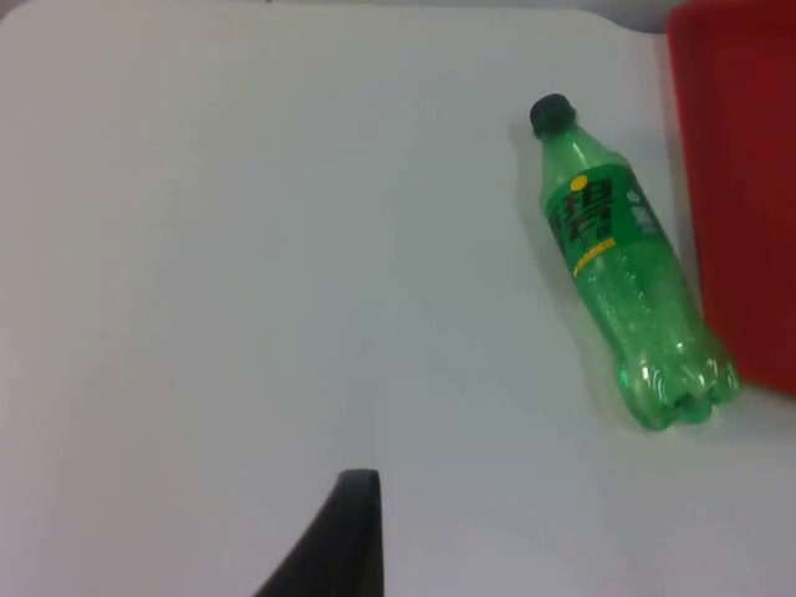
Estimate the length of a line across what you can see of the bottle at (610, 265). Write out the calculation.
Physical span ≈ 5.8 cm
Endpoints: (575, 284), (665, 237)
Span in the image = √((665 - 575)² + (284 - 237)²) = 102 px
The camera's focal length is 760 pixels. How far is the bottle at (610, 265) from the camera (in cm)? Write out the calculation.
Depth = focal length × physical span / span in the image = 760 × 5.8 / 102 = 43.2 cm
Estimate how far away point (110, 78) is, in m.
0.584
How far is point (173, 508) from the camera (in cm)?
40.8
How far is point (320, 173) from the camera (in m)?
0.541
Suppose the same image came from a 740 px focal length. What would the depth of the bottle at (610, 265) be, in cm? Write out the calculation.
Depth = focal length × physical span / span in the image = 740 × 5.8 / 102 = 42.1 cm
